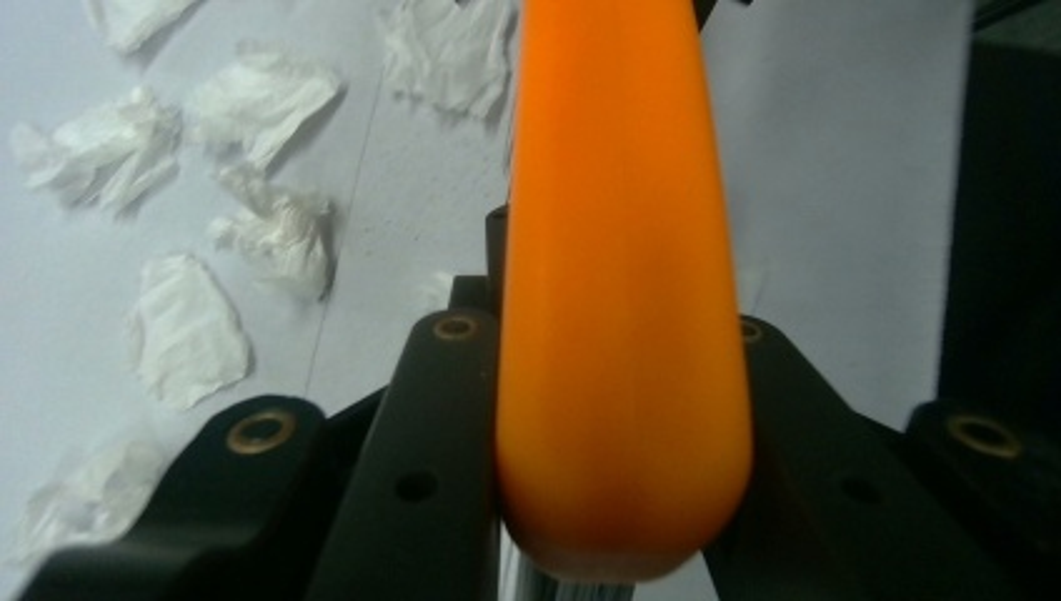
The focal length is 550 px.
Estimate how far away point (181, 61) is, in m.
0.21
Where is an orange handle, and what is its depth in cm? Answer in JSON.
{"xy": [624, 419], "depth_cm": 6.3}
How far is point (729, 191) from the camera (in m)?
0.18
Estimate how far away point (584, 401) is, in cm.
6.4
